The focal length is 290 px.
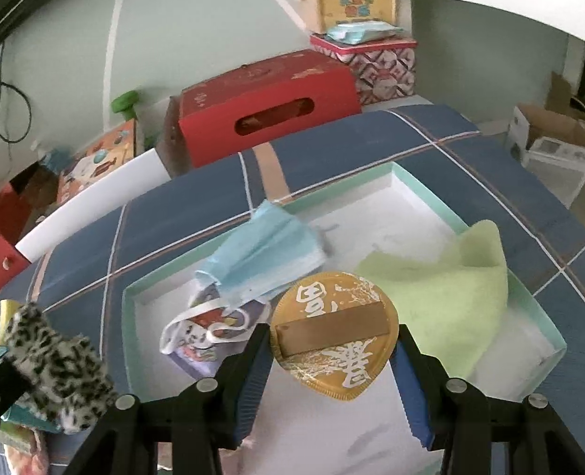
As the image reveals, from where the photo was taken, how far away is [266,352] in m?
0.10

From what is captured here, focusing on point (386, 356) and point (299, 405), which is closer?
point (386, 356)

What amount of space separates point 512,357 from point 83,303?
1.470 feet

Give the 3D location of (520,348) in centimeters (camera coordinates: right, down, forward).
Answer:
(16.7, 8.2, 15.2)

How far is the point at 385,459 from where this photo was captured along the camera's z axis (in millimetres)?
137

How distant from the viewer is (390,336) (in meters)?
0.10

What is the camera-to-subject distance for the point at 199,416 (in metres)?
0.06

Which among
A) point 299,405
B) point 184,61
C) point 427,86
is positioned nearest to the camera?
point 299,405

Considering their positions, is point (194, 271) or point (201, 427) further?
point (194, 271)

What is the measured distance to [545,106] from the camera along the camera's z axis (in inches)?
37.29

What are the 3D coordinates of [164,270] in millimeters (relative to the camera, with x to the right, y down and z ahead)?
(-118, 28, 246)

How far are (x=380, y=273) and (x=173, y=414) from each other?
153mm

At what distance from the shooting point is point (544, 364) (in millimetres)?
131

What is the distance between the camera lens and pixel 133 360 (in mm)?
199

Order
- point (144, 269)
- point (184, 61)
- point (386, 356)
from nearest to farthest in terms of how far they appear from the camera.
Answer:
point (386, 356), point (144, 269), point (184, 61)

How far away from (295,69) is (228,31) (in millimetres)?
235

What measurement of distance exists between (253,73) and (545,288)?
62.2 centimetres

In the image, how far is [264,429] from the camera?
167mm

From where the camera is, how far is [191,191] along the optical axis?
1.213 feet

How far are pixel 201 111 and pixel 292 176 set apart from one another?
0.822 ft

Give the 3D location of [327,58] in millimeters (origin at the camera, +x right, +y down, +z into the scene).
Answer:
(63, -389, 534)

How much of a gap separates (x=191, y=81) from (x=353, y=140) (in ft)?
1.64

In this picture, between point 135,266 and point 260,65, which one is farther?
point 260,65
